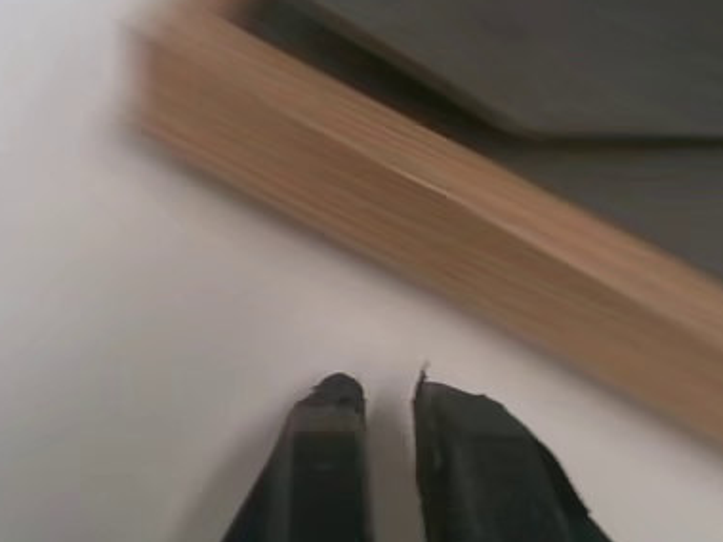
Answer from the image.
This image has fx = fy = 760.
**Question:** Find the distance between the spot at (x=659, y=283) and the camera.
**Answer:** 10.7 centimetres

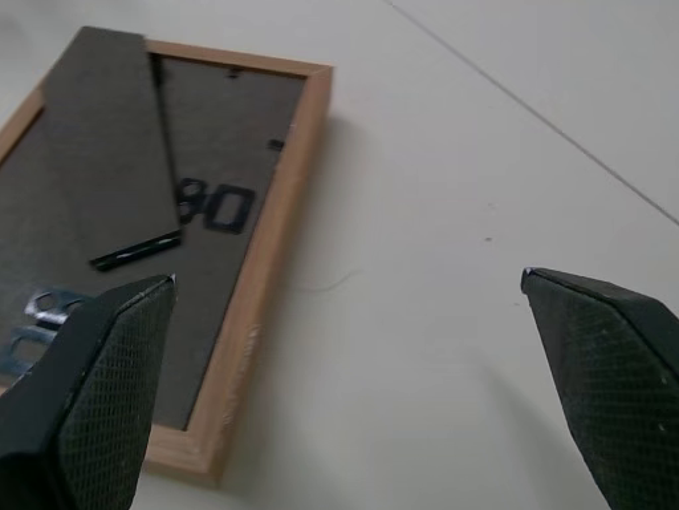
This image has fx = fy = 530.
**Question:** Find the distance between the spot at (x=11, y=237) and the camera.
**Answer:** 16.8 centimetres

